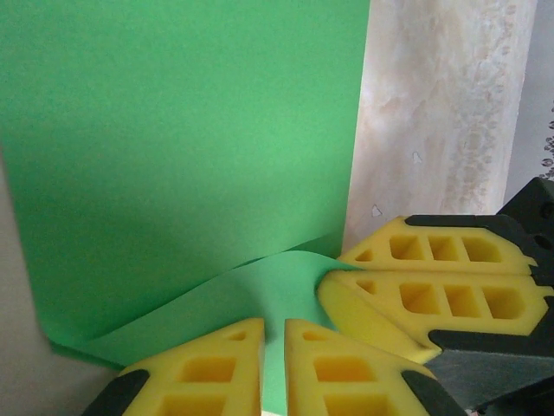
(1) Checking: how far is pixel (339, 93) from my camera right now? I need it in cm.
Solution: 11.5 cm
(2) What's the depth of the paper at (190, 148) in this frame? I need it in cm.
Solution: 7.3 cm
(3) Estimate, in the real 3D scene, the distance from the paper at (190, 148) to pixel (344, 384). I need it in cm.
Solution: 5.5 cm
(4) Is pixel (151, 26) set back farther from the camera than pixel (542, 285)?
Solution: No
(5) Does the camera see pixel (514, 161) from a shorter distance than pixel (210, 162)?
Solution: No
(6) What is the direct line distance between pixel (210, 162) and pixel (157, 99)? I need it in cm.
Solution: 1.8 cm
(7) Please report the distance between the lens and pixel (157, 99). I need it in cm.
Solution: 6.5 cm
